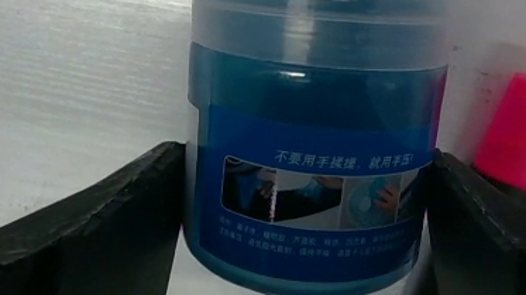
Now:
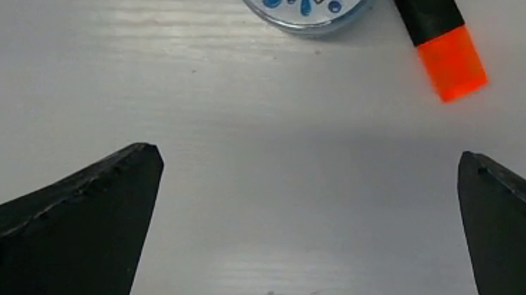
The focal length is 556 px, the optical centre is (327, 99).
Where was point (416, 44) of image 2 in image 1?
out of view
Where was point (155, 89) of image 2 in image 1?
out of view
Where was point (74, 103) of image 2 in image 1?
out of view
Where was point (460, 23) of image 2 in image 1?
out of view
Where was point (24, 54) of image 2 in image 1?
out of view
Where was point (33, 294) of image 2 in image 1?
on the gripper
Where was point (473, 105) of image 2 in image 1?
out of view
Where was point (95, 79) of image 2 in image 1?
out of view
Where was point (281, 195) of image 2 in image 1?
out of view
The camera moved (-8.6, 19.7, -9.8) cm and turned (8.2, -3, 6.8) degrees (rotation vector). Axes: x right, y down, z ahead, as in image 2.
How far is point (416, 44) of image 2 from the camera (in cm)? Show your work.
Match in image 1: out of view, so can't triangulate
Estimated depth ≈ 27.4 cm
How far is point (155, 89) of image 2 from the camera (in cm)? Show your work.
Match in image 1: out of view, so can't triangulate
Estimated depth ≈ 28.3 cm
